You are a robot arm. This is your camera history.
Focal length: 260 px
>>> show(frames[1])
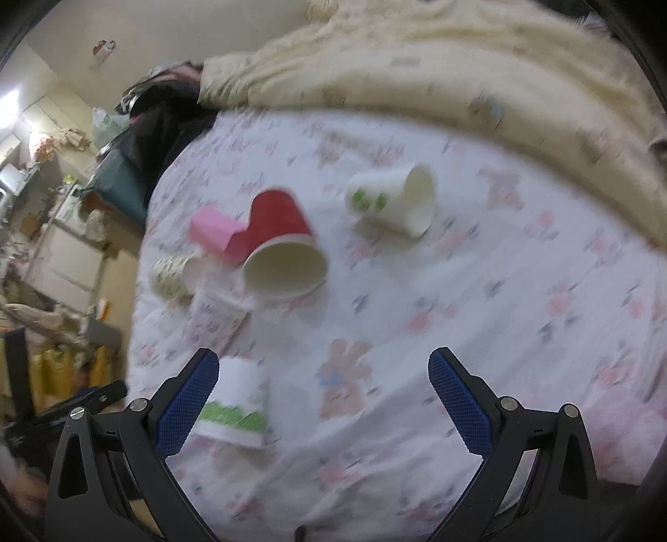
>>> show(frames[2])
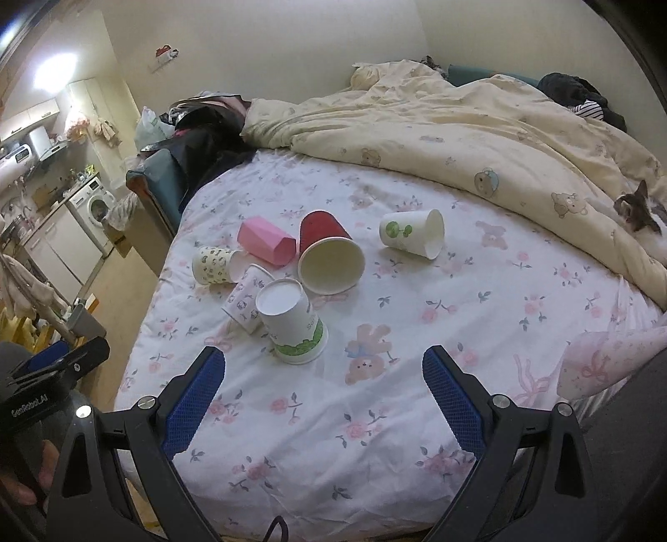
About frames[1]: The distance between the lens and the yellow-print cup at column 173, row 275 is 31.1 centimetres.
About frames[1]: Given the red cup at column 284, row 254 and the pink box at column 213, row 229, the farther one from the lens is the pink box.
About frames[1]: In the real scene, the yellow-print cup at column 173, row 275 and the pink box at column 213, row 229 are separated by 8.5 centimetres, point to point.
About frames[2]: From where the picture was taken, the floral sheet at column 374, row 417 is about 21.3 centimetres away.
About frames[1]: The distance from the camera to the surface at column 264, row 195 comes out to 29.2 centimetres.
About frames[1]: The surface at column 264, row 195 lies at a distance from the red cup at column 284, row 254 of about 10.2 centimetres.
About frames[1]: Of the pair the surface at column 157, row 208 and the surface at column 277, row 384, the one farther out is the surface at column 157, row 208.
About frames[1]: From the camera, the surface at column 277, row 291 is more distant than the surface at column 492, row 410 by 20.7 centimetres.
